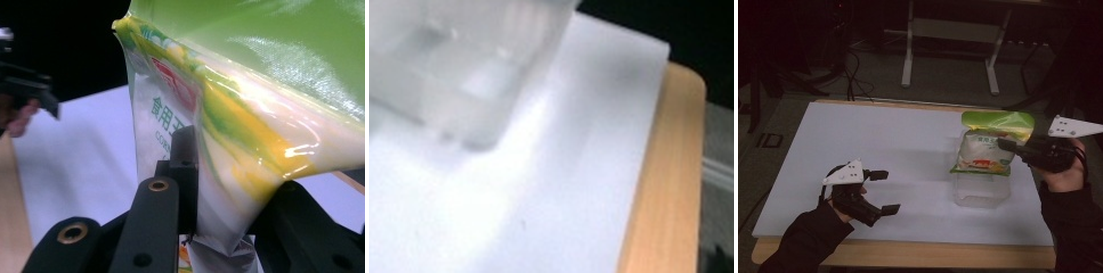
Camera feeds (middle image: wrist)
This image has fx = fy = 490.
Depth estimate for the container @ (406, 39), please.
426 millimetres
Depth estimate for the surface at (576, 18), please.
537 millimetres
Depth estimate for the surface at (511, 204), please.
322 millimetres
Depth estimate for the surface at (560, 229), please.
318 millimetres
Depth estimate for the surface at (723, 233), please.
1300 millimetres
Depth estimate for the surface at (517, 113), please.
395 millimetres
